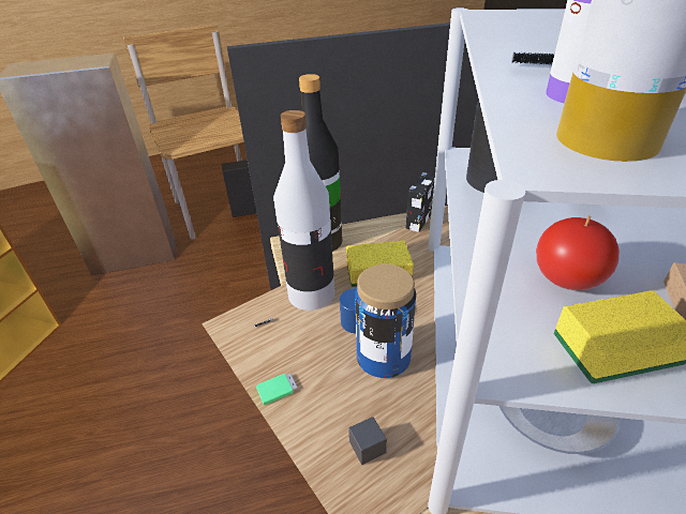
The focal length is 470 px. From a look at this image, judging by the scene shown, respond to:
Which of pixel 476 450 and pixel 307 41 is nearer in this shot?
pixel 476 450

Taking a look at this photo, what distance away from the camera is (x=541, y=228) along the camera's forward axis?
54.4 cm

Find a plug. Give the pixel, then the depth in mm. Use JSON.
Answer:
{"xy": [276, 388], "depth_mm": 609}

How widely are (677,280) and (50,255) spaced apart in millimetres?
2486

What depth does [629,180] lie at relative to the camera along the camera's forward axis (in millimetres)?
255

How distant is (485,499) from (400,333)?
0.197 meters

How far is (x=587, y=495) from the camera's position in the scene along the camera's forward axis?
49.2 cm

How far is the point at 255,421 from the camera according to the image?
150.3 centimetres

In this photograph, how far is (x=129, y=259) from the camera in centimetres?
210.1

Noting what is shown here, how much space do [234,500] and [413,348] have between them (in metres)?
0.946

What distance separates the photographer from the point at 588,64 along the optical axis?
0.258m

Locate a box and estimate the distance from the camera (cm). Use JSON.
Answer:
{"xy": [420, 201], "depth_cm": 83.8}

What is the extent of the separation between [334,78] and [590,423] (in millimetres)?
783

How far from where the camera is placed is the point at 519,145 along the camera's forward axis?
0.960ft

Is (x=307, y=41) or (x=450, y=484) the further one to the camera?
(x=307, y=41)

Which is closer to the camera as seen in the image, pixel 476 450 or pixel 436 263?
pixel 476 450

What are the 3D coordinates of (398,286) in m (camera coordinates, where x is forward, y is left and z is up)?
(0.552, -0.065, -0.035)

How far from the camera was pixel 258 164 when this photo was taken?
1055 millimetres

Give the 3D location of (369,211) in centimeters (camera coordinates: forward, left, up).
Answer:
(121.7, -6.9, 11.9)

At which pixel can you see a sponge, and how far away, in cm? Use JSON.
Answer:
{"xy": [623, 335], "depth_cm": 36.9}
